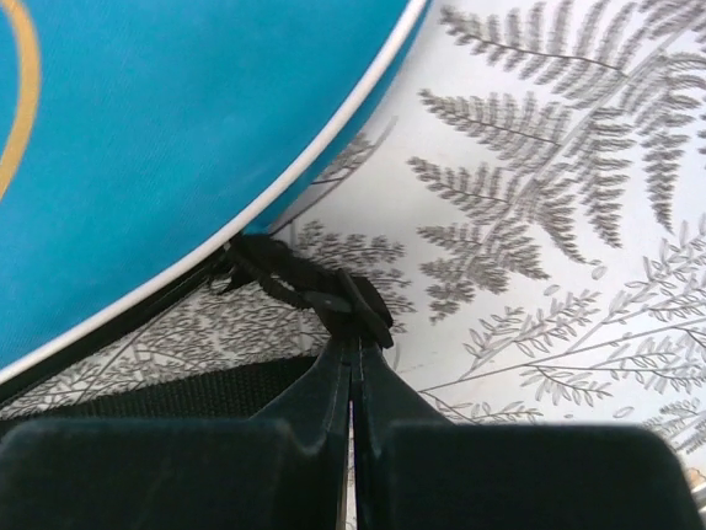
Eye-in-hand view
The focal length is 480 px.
### How distant is the point at (161, 283) from the point at (218, 353) in m? Reply in plain English.
A string stretched from the point at (218, 353) to the point at (161, 283) would measure 0.031 m.

### How distant is the point at (193, 208) from the point at (325, 100) in m? Reply in plain English.
A string stretched from the point at (325, 100) to the point at (193, 208) would measure 0.044 m.

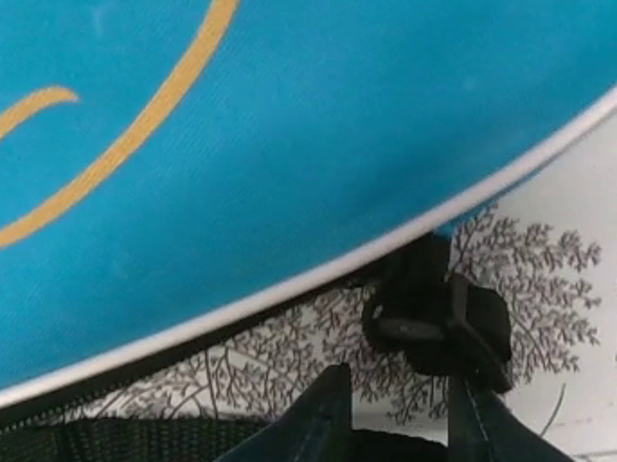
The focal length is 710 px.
### How distant is the point at (396, 304) from the point at (457, 35) in m? Reply in plain English.
A string stretched from the point at (457, 35) to the point at (396, 304) would measure 0.051 m.

### How distant is the point at (331, 96) from the point at (211, 62) in m? Reply in plain English.
A string stretched from the point at (211, 62) to the point at (331, 96) would measure 0.018 m.

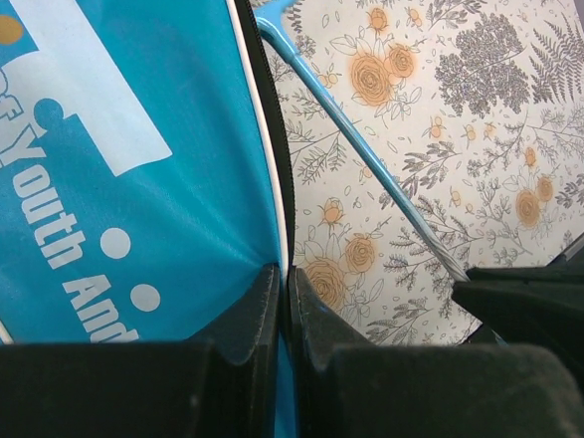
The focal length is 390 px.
### How distant is the point at (455, 305) from the point at (226, 58) in m? Reply in plain English.
A string stretched from the point at (226, 58) to the point at (455, 305) would measure 0.287 m.

### How distant is the point at (355, 290) from the point at (359, 255) in m? Reply in plain English.
A string stretched from the point at (359, 255) to the point at (355, 290) would measure 0.026 m.

